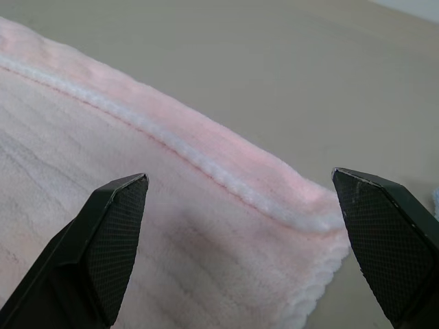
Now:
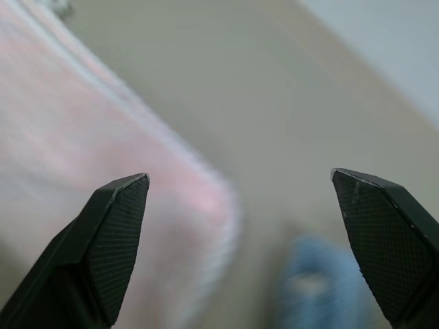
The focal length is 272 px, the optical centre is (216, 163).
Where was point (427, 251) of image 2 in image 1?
on the gripper
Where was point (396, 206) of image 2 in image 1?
on the gripper
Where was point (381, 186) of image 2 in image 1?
on the gripper
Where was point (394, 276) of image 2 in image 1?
on the gripper
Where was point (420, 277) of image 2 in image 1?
on the gripper
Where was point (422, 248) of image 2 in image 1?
on the gripper
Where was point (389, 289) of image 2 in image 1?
on the gripper
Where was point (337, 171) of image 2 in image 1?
on the gripper
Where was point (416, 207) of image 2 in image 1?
on the gripper
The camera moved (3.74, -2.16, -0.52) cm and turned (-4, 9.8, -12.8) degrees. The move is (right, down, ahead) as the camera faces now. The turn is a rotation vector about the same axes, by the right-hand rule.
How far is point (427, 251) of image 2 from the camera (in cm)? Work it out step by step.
In image 1: it moves with the camera, so can't triangulate
Estimated depth ~ 6.0 cm
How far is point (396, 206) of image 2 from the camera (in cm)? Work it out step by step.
In image 1: it moves with the camera, so can't triangulate
Estimated depth ~ 6.9 cm
